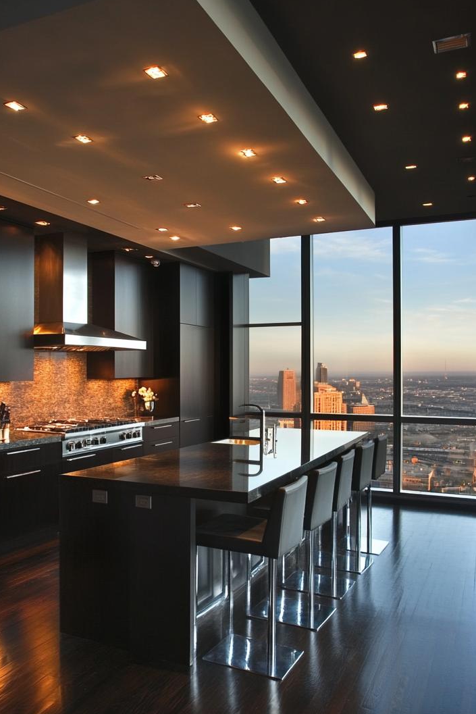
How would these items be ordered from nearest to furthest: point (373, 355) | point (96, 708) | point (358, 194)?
1. point (96, 708)
2. point (358, 194)
3. point (373, 355)

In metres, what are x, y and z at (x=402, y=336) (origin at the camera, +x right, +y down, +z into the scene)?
(1.92, -0.24, 7.30)

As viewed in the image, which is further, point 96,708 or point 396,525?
point 396,525

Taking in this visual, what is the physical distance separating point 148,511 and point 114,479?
0.26 metres

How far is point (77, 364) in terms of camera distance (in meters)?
6.84

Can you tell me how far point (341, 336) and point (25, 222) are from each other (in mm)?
3993

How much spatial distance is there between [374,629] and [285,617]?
52 centimetres

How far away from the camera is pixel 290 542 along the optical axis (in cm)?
314

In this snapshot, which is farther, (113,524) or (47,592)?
(47,592)

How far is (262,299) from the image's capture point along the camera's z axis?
826 centimetres

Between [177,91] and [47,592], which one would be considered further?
[47,592]

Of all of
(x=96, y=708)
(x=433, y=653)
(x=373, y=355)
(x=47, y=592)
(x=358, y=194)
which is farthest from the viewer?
(x=373, y=355)

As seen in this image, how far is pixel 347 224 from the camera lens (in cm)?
524

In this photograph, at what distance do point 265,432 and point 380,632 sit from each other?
2.00m

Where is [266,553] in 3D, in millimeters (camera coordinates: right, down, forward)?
(138, 960, 2995)

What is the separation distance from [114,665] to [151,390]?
478cm

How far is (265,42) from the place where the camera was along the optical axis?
2.96 metres

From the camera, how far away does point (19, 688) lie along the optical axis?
275 centimetres

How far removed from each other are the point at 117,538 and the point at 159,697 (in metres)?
0.81

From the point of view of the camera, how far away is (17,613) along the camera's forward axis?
3.61 m

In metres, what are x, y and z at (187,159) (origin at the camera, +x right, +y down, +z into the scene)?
(-0.30, -1.16, 3.60)

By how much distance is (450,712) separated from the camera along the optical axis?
264cm

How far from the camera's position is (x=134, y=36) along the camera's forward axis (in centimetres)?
234
